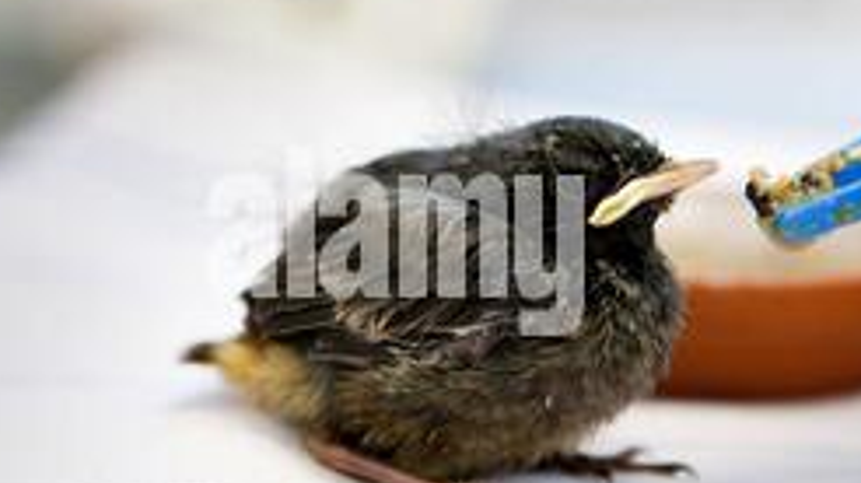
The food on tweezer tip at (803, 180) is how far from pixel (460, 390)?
The distance is about 5 cm.

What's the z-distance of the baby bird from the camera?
I'd say 35 cm.

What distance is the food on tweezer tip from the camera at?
Roughly 35 cm.

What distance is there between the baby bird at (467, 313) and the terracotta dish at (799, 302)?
About 7 cm, straight-line.

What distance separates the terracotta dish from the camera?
Somewhere near 39 cm.

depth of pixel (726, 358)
Maybe 39 cm.

